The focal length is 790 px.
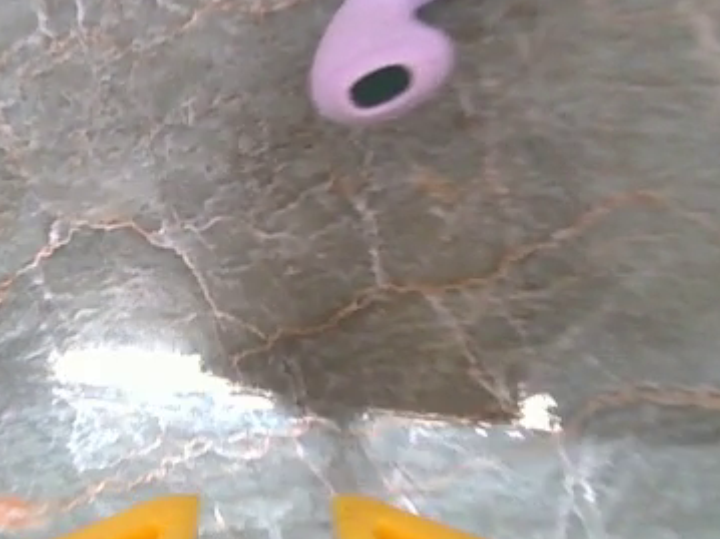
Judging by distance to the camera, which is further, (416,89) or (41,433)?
(41,433)

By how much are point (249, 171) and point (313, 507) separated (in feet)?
0.169

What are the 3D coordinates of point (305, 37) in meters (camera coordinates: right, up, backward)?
(-0.007, 0.028, -0.093)

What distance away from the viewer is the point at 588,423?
0.109 m

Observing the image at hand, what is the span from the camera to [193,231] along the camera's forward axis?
0.103m

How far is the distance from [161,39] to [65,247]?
3.2 cm

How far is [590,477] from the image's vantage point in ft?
0.367

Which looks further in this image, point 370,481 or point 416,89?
point 370,481

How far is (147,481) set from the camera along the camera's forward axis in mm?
118

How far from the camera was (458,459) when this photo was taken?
4.42 inches

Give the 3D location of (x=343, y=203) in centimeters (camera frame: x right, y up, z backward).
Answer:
(-0.2, 0.8, -10.0)

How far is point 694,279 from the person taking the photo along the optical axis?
0.101 metres

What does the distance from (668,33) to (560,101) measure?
13 millimetres

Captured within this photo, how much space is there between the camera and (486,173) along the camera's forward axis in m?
0.098

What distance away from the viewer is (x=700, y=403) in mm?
107

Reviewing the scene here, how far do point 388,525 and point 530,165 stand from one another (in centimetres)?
4.5

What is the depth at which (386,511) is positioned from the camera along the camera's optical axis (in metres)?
0.087

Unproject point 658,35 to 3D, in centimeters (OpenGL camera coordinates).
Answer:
(3.3, 2.6, -9.1)

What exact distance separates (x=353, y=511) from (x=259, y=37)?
0.184 ft

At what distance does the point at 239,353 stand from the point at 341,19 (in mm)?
48
